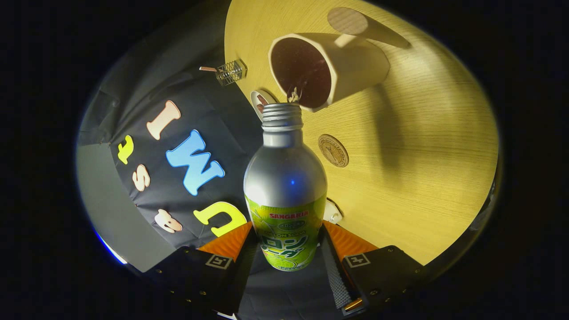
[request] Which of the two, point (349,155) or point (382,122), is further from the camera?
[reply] Point (349,155)
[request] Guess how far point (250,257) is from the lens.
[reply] Around 9.8 cm
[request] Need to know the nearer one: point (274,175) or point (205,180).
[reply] Point (274,175)
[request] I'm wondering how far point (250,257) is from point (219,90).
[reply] Around 86.0 cm
